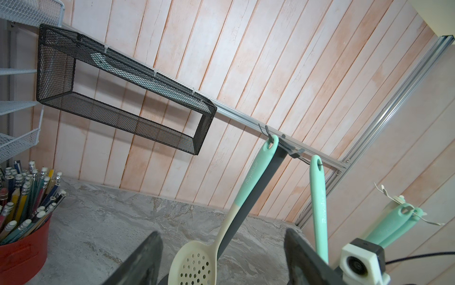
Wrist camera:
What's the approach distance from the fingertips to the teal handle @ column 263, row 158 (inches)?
About 4.4 inches along the axis.
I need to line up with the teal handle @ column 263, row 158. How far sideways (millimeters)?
50 millimeters to the right, approximately.
